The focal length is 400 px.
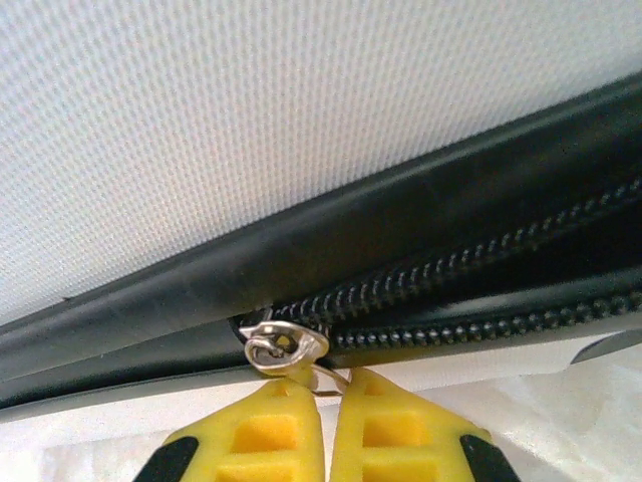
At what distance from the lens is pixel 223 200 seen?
0.066 meters

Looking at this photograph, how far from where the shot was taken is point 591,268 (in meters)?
0.063

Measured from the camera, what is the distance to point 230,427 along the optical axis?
6.8 cm

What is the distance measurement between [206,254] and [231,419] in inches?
1.17

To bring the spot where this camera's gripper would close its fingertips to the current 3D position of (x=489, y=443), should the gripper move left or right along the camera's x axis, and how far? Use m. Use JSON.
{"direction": "right", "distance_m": 0.026}

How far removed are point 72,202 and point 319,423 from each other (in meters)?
0.057

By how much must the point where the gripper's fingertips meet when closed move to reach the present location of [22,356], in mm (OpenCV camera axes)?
(-72, -8, 0)

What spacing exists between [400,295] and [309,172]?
0.086 feet

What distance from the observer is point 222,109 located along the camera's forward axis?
0.052 metres

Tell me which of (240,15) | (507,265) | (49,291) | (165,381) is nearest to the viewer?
(240,15)

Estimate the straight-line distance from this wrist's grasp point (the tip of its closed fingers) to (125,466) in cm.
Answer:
16.6

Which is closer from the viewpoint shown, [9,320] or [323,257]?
[323,257]

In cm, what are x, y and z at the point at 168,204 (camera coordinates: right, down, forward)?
(-2.6, -0.7, 6.6)

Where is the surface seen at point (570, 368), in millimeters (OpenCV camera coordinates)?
(84, 41, 131)

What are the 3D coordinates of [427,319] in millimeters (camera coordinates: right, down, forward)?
(19, 13, 71)

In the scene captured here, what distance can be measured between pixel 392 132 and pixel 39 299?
8.6cm

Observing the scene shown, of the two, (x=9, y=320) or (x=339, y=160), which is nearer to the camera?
(x=339, y=160)

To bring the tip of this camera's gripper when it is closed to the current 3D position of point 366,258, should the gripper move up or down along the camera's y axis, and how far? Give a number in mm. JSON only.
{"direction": "up", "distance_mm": 33}

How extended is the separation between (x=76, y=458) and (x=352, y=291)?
23.5cm

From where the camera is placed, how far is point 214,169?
0.198 ft

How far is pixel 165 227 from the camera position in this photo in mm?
70

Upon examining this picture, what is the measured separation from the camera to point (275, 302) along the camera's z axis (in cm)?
7.4

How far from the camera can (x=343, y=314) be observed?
0.231 ft

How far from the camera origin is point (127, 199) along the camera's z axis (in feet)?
0.213

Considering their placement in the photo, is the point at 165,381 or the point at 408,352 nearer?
the point at 408,352

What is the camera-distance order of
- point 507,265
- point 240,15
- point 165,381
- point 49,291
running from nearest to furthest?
point 240,15, point 507,265, point 49,291, point 165,381

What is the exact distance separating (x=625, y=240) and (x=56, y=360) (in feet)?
0.391
